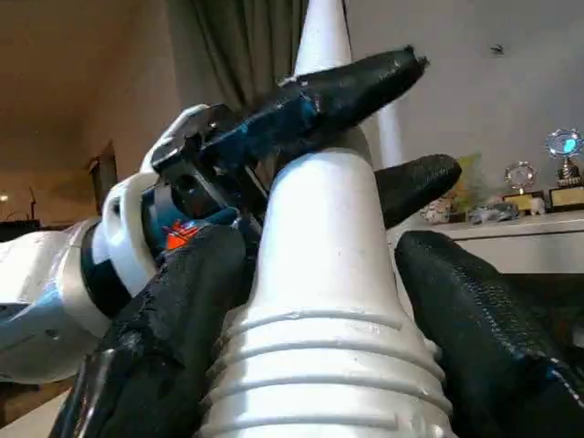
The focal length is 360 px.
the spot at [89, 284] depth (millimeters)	168
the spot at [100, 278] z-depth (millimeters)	169
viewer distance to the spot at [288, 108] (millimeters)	115
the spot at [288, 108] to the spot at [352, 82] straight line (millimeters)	22
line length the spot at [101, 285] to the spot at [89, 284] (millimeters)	5
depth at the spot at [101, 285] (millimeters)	169
